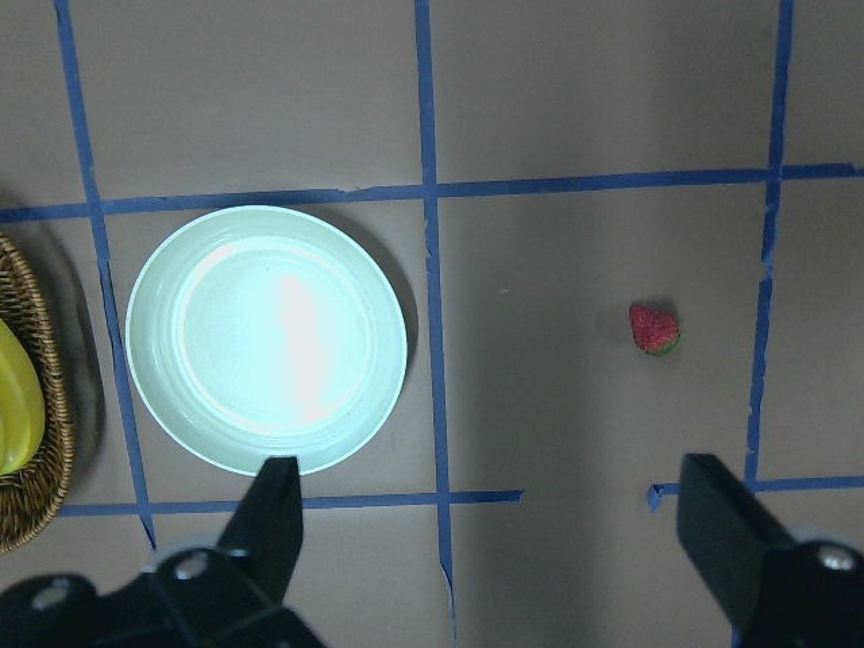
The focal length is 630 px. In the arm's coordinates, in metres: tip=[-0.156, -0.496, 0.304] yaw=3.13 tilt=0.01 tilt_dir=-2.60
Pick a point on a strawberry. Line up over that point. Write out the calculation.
Strawberry: pixel (655, 327)
Going straight down, the gripper lands at: (465, 290)
Error right in the image ≈ 0.130 m
Error up in the image ≈ -0.024 m
Image right, in the arm's axes = (cos(yaw), sin(yaw)) = (cos(3.13), sin(3.13)) = (-1.000, 0.012)
Image up, in the arm's axes = (-sin(yaw), cos(yaw)) = (-0.012, -1.000)
Move = error right × image right + error up × image up = 0.130 × (-1.000, 0.012) + (-0.024) × (-0.012, -1.000) = (-0.130, 0.026) m
New position = tip + move = (-0.156, -0.496) + (-0.130, 0.026) = (-0.286, -0.470) m
Length of the move = √((-0.130)² + 0.026²) = 0.133 m
Already lined up (within 0.02 m)? 0.133 ≥ 0.02, so no
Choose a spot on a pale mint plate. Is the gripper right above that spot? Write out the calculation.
Pale mint plate: pixel (267, 350)
Going straight down, the gripper lands at: (465, 290)
Error right in the image ≈ -0.145 m
Error up in the image ≈ -0.040 m
Image right, in the arm's axes = (cos(yaw), sin(yaw)) = (cos(3.13), sin(3.13)) = (-1.000, 0.012)
Image up, in the arm's axes = (-sin(yaw), cos(yaw)) = (-0.012, -1.000)
Move = error right × image right + error up × image up = -0.145 × (-1.000, 0.012) + (-0.040) × (-0.012, -1.000) = (0.145, 0.038) m
New position = tip + move = (-0.156, -0.496) + (0.145, 0.038) = (-0.011, -0.458) m
Length of the move = √(0.145² + 0.038²) = 0.150 m
Lined up (within 0.02 m)? 0.150 ≥ 0.02, so no
